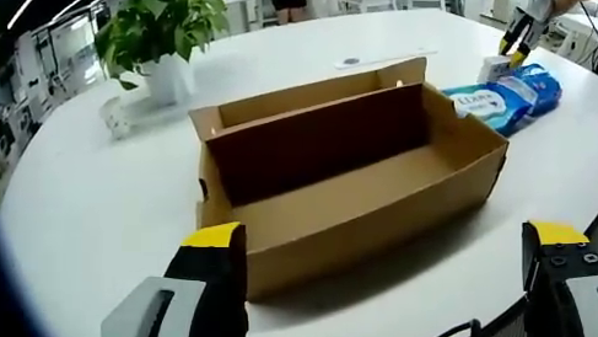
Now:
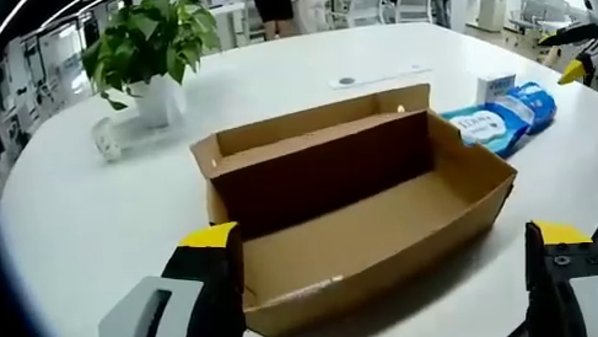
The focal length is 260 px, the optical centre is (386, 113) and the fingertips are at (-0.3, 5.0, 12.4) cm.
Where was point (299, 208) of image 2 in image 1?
[292, 174]
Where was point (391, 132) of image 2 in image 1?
[384, 102]
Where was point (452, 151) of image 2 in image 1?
[447, 125]
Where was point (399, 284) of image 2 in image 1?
[387, 250]
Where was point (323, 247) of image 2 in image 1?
[313, 211]
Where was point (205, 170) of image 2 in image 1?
[202, 134]
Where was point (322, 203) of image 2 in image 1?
[317, 170]
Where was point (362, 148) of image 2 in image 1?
[357, 117]
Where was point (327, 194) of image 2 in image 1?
[320, 162]
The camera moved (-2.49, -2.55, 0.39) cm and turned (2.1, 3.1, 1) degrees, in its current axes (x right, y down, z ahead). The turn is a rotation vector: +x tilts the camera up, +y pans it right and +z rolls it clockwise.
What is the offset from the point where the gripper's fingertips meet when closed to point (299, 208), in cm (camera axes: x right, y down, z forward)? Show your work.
Same point in image 1: (292, 174)
Lens distortion: too large to triangulate
Depth: about 29.0 cm
Right of the camera: about -10.7 cm
Down from the camera: about 11.6 cm
From the fingertips = (right, down, depth) - fingertips = (-10.7, 11.6, 29.0) - (-0.3, 5.0, 12.4) = (-10.4, 6.6, 16.6) cm
Would the fingertips close on that exact spot? no
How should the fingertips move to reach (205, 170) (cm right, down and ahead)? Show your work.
Same point in image 1: (202, 134)
Lens distortion: too large to triangulate
Depth: about 22.7 cm
Right of the camera: about -19.6 cm
Down from the camera: about 6.2 cm
From the fingertips = (right, down, depth) - fingertips = (-19.6, 6.2, 22.7) - (-0.3, 5.0, 12.4) = (-19.3, 1.2, 10.3) cm
Would the fingertips close on that exact spot? no
